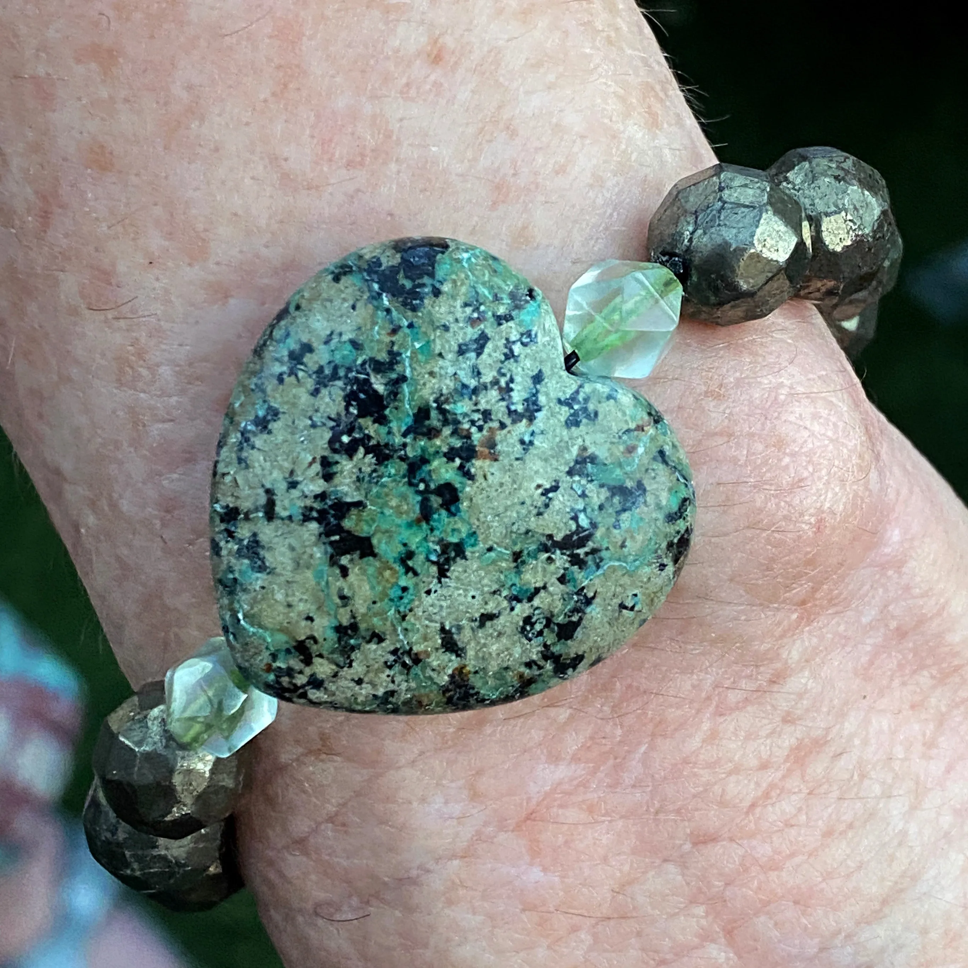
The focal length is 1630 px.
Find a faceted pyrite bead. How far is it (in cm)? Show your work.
Location: (842, 229)
Endpoints: (819, 148), (864, 307)
Apparent size = √((864 − 819)² + (307 − 148)²) = 165 px
Physical size ≈ 1.3 cm
Depth = focal length × physical size / apparent size = 1630 × 1.3 / 165 = 12.8 cm
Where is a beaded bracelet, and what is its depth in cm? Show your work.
Location: (456, 485)
Endpoints: (84, 822), (845, 154)
Apparent size = √((845 − 84)² + (822 − 154)²) = 1013 px
Physical size ≈ 6.8 cm
Depth = focal length × physical size / apparent size = 1630 × 6.8 / 1013 = 10.9 cm
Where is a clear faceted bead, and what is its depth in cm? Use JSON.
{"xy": [622, 318], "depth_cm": 11.3}
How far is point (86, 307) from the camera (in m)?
0.121
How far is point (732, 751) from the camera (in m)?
0.129
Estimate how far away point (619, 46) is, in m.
0.125
